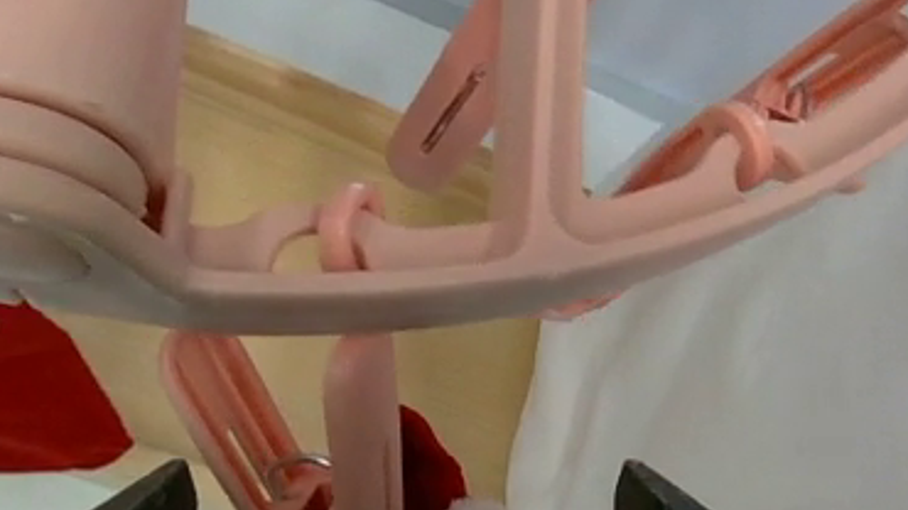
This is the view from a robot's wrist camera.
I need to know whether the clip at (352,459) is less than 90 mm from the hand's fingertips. yes
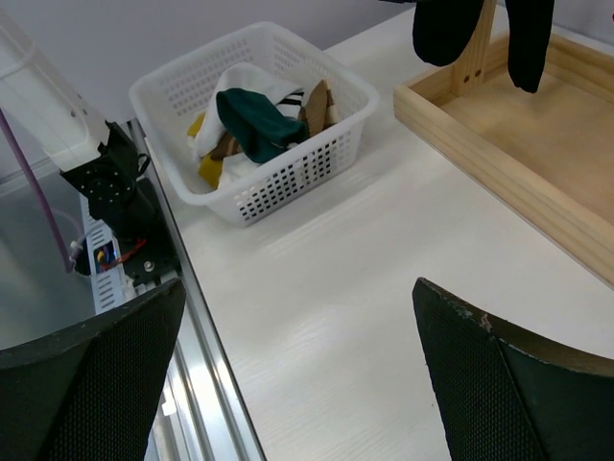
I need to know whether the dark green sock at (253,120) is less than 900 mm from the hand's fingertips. yes
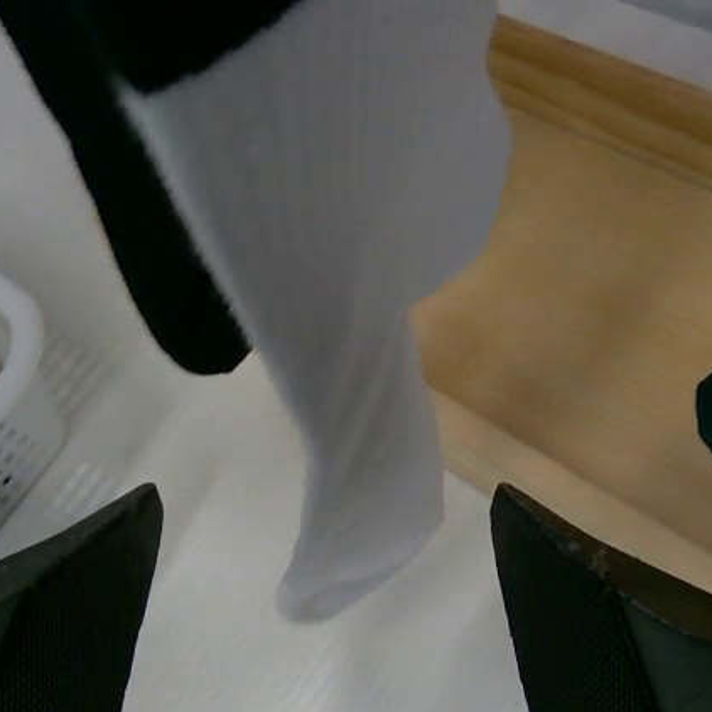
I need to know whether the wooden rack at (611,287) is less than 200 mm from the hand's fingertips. no
